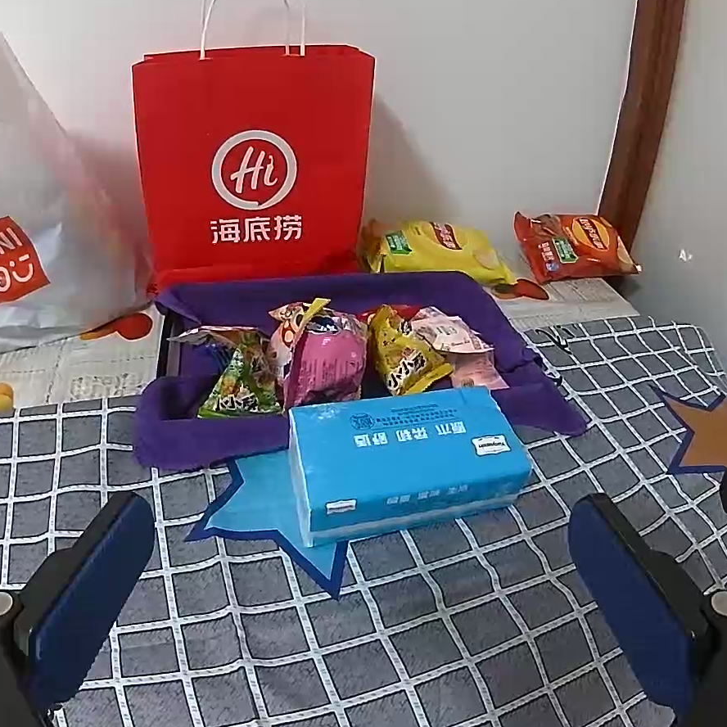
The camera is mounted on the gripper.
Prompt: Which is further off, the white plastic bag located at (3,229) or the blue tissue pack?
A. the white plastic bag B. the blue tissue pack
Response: A. the white plastic bag

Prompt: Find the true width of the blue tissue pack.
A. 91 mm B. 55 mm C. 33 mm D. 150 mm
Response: A. 91 mm

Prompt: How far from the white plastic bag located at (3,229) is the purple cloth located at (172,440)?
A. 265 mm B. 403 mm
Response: A. 265 mm

